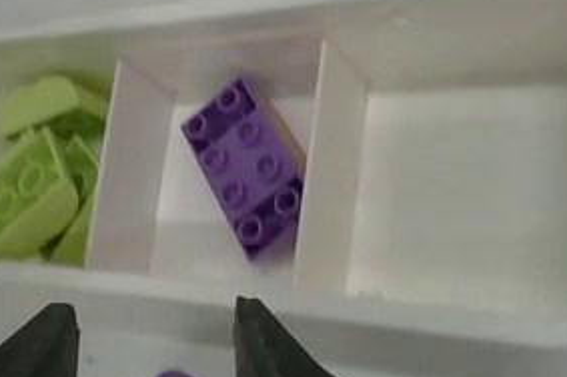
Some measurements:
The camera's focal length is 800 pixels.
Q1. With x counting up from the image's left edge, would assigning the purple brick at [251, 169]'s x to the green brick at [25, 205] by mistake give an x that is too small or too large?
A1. Too large

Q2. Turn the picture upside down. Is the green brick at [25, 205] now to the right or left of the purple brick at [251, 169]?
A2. Right

